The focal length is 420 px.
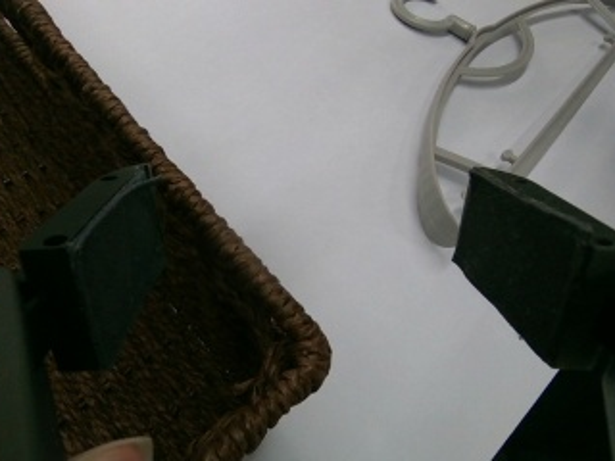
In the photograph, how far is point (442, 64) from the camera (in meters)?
0.355

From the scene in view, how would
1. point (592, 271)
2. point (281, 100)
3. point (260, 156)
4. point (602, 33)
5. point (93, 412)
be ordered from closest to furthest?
point (592, 271) < point (93, 412) < point (260, 156) < point (281, 100) < point (602, 33)

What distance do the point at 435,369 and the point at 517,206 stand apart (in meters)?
0.152

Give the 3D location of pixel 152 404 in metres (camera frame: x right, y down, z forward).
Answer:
(-0.069, 0.078, 0.181)

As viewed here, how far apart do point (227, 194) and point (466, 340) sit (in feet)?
0.515

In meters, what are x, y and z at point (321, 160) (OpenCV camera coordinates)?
(0.009, -0.046, 0.275)

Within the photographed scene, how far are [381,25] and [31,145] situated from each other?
0.957 feet

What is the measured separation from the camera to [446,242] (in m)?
0.258

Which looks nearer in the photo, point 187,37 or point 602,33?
point 187,37

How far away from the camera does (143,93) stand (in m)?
0.273

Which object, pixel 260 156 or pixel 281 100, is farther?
pixel 281 100

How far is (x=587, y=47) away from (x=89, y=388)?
0.497 m

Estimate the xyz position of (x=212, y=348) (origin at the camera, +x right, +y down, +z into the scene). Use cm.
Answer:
(-4.5, 5.5, 19.3)

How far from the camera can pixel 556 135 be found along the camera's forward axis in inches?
13.17

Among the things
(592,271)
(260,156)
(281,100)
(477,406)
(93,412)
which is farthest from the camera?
(281,100)

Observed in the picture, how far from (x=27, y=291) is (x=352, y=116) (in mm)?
264

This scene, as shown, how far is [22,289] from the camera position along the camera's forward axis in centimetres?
6.7

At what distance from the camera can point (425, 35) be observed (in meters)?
0.371

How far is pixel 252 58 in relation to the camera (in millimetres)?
311

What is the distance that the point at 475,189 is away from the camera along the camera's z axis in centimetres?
10.4

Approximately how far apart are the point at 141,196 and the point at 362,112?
0.794 ft

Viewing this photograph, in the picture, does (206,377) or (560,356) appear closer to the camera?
(560,356)

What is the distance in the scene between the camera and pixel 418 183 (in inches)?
10.97
